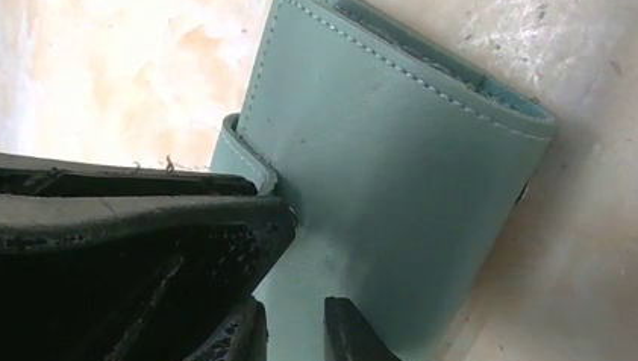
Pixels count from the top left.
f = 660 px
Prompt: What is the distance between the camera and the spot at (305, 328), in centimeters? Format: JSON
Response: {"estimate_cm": 16.0}

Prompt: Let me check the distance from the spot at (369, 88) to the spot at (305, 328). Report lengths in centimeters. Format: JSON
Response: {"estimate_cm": 6.0}

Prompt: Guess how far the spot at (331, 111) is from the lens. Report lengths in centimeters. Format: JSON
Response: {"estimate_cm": 15.1}

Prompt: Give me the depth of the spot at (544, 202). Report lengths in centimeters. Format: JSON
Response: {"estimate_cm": 13.3}

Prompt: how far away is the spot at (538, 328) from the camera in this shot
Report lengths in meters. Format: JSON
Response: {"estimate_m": 0.135}

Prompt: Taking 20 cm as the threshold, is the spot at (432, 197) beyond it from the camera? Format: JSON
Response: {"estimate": false}

